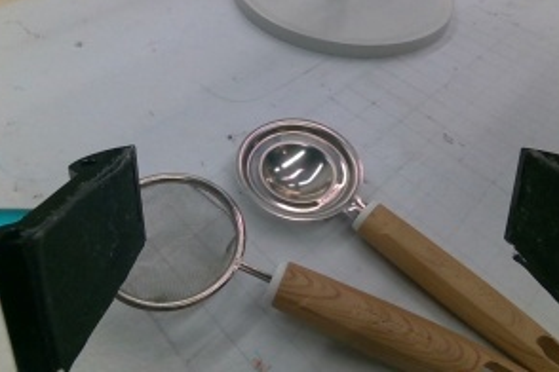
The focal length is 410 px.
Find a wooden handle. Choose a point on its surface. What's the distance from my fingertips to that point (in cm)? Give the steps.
Where the fingertips would meet: at (318, 171), depth: about 11.4 cm
Wooden handle: at (438, 272), depth: about 19.4 cm
Ahead = object depth - fingertip depth = 19.4 - 11.4 = 8.0 cm
Right of the fingertips: about 6.3 cm
Down from the fingertips: about 5.3 cm
Straight-line distance = sqrt(ahead^2 + right^2 + down^2) = sqrt(8.0^2 + 6.3^2 + 5.3^2) = 11.5 cm
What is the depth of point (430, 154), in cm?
26.8
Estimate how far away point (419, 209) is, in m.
0.239
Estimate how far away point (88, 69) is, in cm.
30.0
